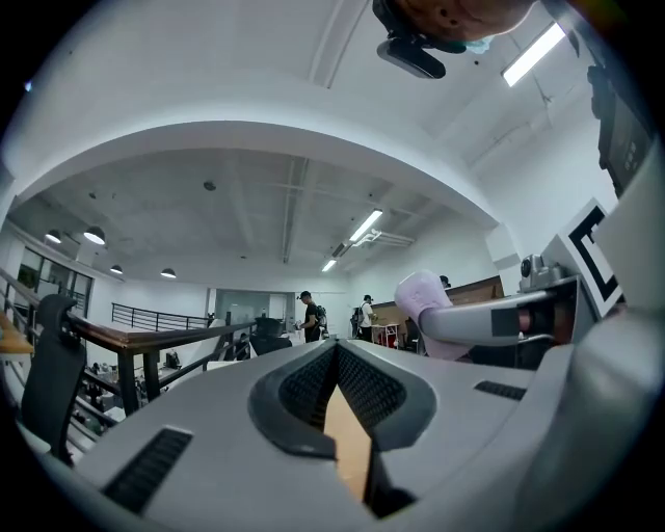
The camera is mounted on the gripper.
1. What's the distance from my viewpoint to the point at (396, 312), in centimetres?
about 427.8 cm
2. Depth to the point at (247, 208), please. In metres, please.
about 3.344 m
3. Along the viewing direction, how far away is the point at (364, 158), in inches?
about 38.4 in
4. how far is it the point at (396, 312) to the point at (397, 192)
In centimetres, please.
about 321.7 cm
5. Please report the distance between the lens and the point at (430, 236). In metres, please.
about 3.276 m
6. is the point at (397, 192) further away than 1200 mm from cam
yes
